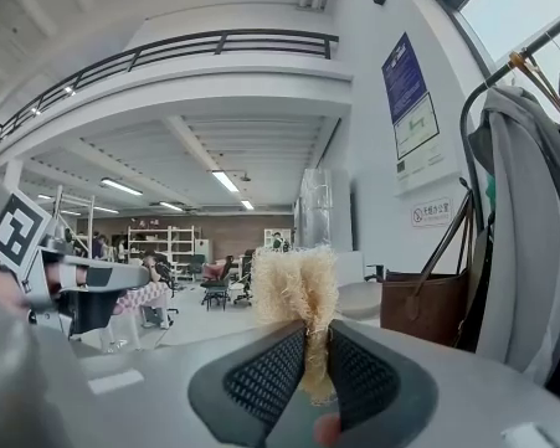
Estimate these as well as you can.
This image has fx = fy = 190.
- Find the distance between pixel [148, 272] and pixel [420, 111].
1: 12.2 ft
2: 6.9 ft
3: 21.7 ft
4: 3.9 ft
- 1
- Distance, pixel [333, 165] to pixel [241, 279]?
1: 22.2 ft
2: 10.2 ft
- 2
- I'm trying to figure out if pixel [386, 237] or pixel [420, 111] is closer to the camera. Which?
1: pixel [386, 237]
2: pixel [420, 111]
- 2
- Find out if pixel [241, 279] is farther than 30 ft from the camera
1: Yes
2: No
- 2
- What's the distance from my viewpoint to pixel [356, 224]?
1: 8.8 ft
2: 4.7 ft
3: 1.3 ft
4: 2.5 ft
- 2
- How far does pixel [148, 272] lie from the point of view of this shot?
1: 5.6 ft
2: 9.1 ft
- 2
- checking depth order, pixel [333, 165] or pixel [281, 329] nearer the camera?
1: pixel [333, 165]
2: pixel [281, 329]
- 2
